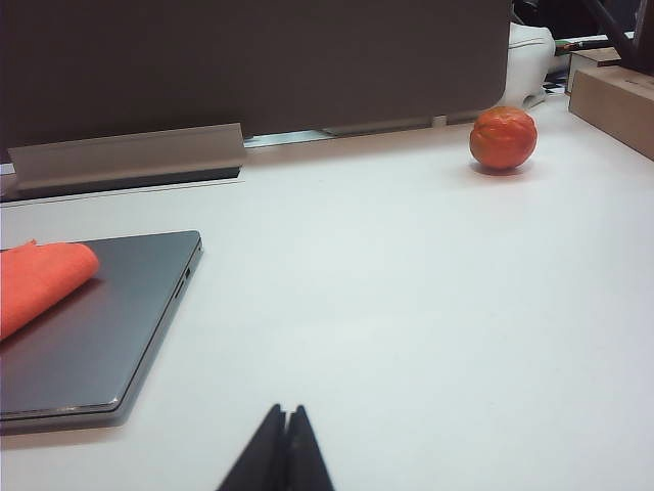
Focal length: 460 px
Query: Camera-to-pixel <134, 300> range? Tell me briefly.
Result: About 38 centimeters from the camera.
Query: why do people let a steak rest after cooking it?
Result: resting lets the juices settle back into the meat so fewer run out when you cut it.
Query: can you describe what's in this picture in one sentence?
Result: a white tabletop with a closed grey laptop-like slab that has an orange cloth on it, a round orange-red object further back, a dark screen-like panel along the top, and the tips of a dark gripper at the bottom.
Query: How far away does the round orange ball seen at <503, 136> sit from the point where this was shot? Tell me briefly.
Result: The camera is 55 centimeters from the round orange ball seen at <503, 136>.
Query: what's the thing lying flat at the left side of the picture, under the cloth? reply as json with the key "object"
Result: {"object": "a closed grey laptop"}
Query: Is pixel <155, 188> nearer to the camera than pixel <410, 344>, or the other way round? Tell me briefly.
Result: Pretty sure it's pixel <410, 344>.
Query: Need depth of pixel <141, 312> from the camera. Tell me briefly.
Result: 37 centimeters from the camera.
